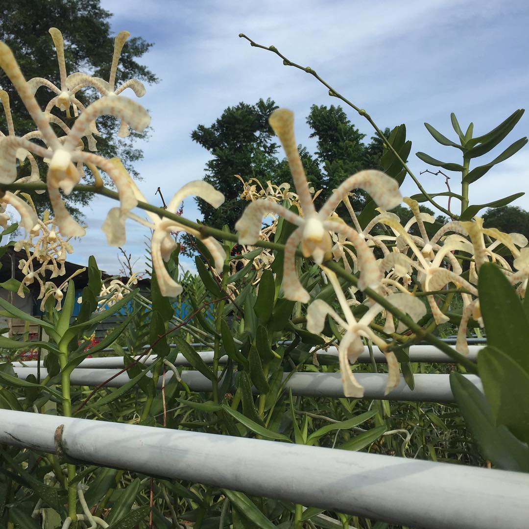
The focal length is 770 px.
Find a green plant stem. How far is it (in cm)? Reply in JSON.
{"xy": [266, 245], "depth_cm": 36.2}
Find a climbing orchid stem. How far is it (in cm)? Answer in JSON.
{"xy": [361, 112], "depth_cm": 63.4}
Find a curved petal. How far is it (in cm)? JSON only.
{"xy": [292, 155], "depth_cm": 34.7}
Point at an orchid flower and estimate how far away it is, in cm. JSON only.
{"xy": [313, 218], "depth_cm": 35.5}
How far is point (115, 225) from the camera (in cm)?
35.3
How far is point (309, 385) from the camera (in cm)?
56.6
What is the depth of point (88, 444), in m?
0.43
